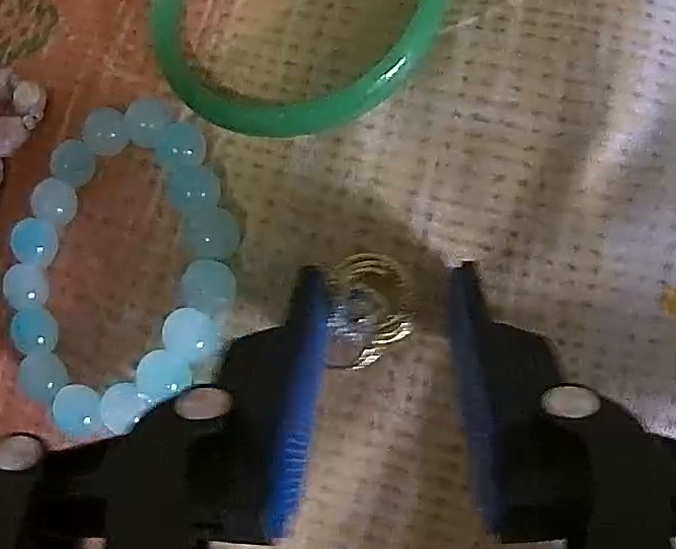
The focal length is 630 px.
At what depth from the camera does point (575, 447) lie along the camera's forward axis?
0.075 meters

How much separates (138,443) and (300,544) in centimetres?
5.8

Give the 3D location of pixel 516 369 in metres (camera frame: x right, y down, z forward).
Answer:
(0.026, 0.015, 0.090)

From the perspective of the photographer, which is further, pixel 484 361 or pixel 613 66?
pixel 613 66

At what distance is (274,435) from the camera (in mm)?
81

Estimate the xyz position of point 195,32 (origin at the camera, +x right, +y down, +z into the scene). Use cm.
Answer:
(-3.6, -5.7, 14.1)

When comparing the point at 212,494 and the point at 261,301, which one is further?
the point at 261,301

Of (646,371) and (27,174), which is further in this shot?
(27,174)

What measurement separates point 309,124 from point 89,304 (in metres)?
0.065

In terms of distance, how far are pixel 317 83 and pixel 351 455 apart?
0.079 m

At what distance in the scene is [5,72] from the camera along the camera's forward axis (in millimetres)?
149

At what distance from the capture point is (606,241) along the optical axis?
115mm

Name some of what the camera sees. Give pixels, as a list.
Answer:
- gold ring (366, 309)

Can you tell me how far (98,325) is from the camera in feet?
0.441

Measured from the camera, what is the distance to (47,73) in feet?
0.489

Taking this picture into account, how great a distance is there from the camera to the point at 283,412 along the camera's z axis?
8.5 centimetres

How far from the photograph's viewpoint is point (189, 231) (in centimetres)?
13.3

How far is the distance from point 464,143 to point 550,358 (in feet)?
0.170
